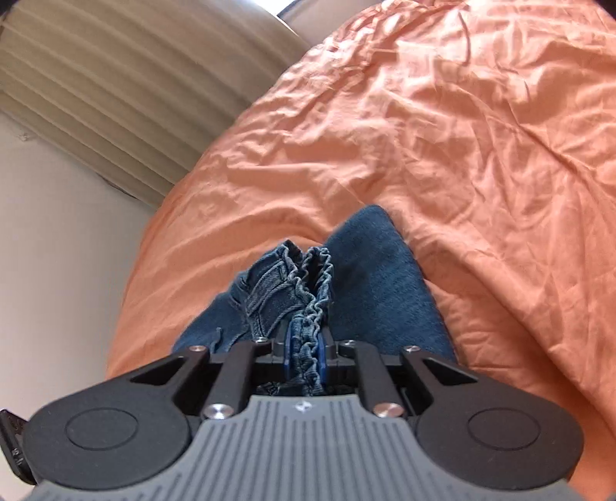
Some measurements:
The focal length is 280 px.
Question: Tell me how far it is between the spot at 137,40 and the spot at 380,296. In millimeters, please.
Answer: 1755

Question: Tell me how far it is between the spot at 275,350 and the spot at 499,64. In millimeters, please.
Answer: 387

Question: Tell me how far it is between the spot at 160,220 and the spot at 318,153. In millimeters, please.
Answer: 821

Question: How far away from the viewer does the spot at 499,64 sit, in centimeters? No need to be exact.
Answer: 23

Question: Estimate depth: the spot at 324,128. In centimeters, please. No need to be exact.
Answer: 42

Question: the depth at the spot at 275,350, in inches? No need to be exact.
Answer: 4

